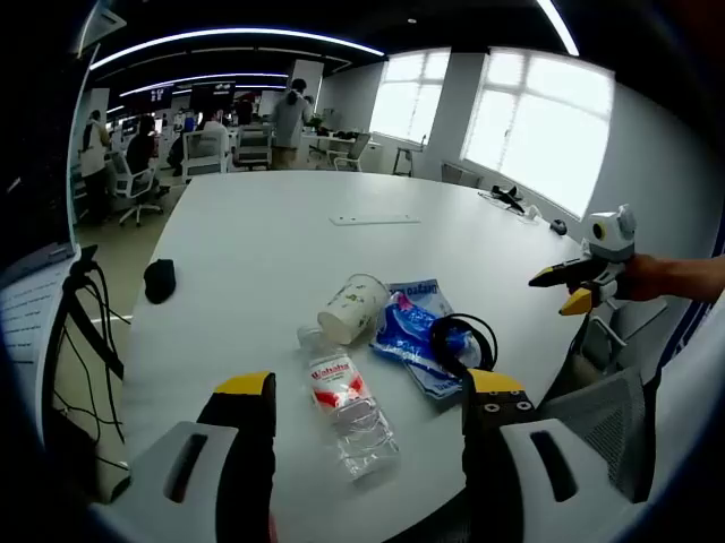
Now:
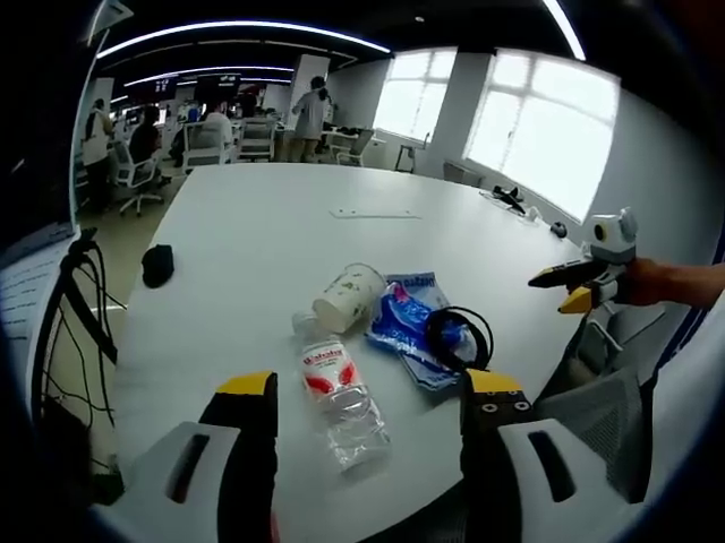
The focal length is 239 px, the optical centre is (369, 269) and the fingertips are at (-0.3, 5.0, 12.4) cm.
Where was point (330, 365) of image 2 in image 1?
[337, 379]
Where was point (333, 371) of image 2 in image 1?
[341, 385]
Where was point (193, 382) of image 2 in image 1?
[197, 395]
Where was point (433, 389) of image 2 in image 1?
[440, 398]
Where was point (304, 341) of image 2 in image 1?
[310, 354]
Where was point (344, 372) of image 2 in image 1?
[352, 385]
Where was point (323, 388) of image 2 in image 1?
[331, 402]
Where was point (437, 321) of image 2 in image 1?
[442, 329]
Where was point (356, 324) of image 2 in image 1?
[361, 334]
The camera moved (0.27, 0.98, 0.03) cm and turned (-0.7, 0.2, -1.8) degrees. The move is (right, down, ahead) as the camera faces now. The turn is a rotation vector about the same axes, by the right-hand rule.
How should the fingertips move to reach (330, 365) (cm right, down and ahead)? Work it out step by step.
Match in image 1: (337, 379)
Lens distortion: small
Without the rotation = (337, 379) rotated by (0.7, -0.2, 1.8) degrees = (333, 374)
Parallax in y = 374 - 365 = 9 px, too small to triangulate
Depth by eye ~ 19.9 cm
Right of the camera ~ -3.5 cm
Down from the camera ~ 8.6 cm
From the fingertips = (right, down, depth) - fingertips = (-3.5, 8.6, 19.9) - (-0.3, 5.0, 12.4) = (-3.2, 3.6, 7.5) cm
Is that point where the fingertips would close? no
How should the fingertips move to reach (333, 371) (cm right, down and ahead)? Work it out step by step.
Match in image 1: (341, 385)
Lens distortion: too large to triangulate
Depth by eye ~ 19.5 cm
Right of the camera ~ -3.2 cm
Down from the camera ~ 9.0 cm
From the fingertips = (right, down, depth) - fingertips = (-3.2, 9.0, 19.5) - (-0.3, 5.0, 12.4) = (-2.9, 4.0, 7.1) cm
Is that point where the fingertips would close? no
